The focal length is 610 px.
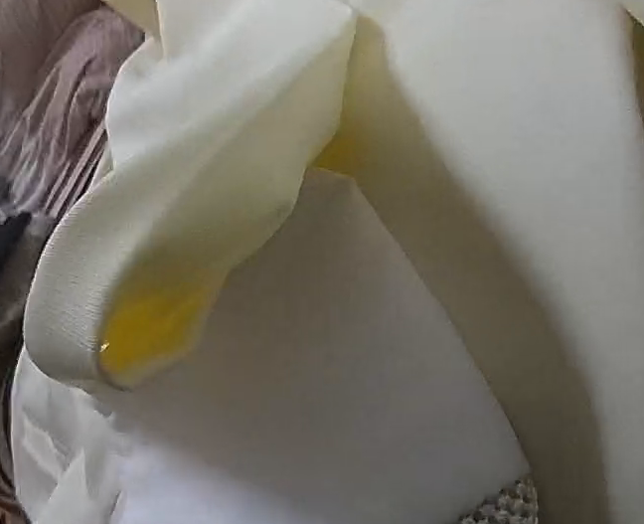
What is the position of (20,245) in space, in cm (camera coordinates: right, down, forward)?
(-29.2, -2.7, 55.0)

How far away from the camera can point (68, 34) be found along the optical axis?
873 millimetres

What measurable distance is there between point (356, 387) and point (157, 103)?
210 millimetres

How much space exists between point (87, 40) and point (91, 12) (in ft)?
0.234

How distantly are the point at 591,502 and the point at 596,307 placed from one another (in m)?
0.028

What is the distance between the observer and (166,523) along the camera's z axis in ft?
0.402

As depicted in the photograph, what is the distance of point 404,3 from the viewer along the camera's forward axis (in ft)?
0.412

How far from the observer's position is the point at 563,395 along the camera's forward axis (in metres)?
0.080

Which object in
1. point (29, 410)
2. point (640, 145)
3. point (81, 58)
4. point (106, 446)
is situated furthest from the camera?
point (81, 58)

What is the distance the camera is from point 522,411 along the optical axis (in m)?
0.087

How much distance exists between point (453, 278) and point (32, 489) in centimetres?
35.3

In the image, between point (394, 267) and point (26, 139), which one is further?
point (26, 139)

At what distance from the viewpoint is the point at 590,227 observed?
7.2 centimetres

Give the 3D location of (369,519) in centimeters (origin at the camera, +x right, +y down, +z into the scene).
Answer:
(0.9, 4.3, 9.8)

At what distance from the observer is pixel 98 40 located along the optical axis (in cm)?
84.0

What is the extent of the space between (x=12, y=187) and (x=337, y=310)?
3.486 feet

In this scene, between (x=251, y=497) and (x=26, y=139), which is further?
(x=26, y=139)

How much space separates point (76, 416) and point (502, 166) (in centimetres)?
23.7

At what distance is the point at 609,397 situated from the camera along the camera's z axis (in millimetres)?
71

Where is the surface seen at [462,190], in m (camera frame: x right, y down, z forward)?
(0.022, -0.012, 0.094)

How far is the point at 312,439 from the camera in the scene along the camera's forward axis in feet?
0.351

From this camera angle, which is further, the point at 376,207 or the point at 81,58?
the point at 81,58

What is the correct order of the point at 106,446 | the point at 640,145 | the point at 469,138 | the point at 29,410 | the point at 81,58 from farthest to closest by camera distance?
the point at 81,58
the point at 29,410
the point at 106,446
the point at 469,138
the point at 640,145
